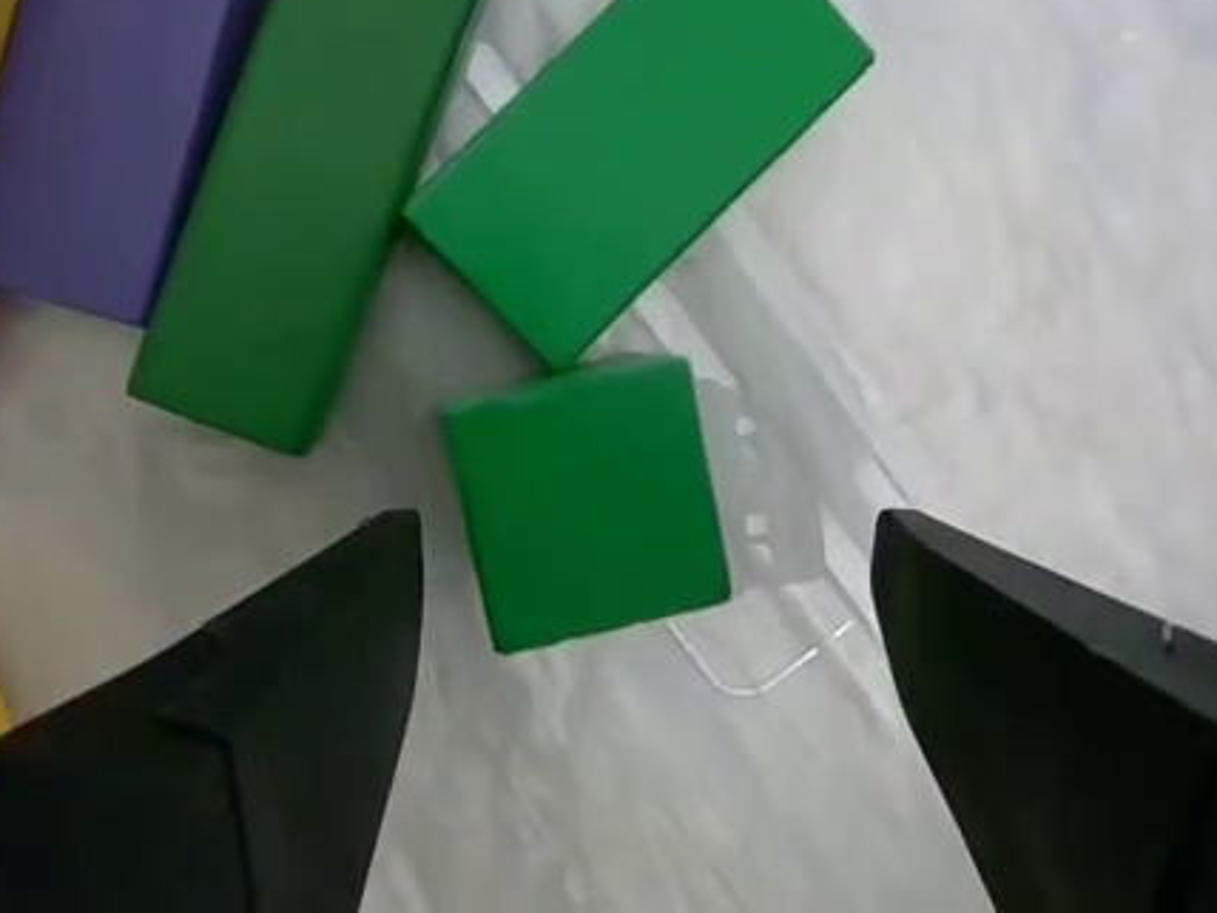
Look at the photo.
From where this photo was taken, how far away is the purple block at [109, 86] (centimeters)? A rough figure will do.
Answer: Estimated at 12 cm.
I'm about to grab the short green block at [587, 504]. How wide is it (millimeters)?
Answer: I'd put it at 33 mm.
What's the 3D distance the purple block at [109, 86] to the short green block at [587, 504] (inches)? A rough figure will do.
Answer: About 3 in apart.
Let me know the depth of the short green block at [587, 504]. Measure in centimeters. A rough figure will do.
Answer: About 12 cm from the camera.
